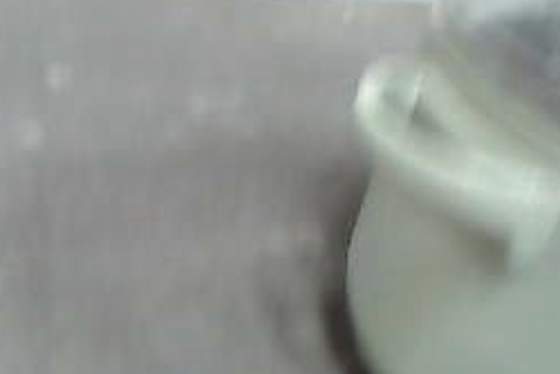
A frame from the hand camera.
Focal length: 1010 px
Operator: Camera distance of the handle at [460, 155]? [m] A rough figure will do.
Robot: 0.29 m
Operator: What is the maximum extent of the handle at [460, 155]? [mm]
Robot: 71 mm
